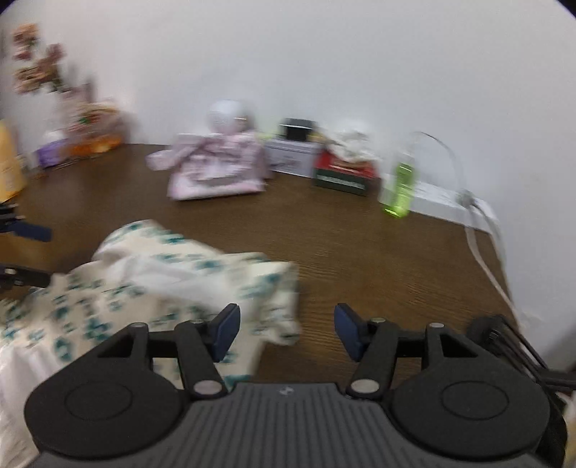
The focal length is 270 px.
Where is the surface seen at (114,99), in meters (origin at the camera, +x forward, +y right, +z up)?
(0.632, -0.562, 0.470)

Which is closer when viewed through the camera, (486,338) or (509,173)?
(486,338)

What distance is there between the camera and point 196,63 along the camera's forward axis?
487 mm

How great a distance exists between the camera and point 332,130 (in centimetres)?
45.5

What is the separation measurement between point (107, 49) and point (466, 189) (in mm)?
1049

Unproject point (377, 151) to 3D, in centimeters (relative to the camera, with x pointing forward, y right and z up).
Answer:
(46.0, 16.2, 17.7)

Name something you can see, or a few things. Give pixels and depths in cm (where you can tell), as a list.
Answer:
- grey box (291, 158): 47.0 cm
- white cable (495, 284)
- green bottle (399, 190): 37.3 cm

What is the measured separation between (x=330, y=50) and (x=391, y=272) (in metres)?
0.390

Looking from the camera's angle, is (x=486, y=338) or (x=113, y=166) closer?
(x=486, y=338)

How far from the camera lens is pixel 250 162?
0.399 metres

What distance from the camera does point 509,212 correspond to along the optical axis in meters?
0.392

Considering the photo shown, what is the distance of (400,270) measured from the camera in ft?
1.024

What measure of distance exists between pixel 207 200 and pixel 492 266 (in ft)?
1.503

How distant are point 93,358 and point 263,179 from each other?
1.438 feet

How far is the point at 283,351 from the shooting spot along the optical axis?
229mm

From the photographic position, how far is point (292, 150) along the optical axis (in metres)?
0.460

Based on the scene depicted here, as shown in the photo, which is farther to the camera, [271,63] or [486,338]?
[271,63]

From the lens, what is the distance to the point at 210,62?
1.563ft
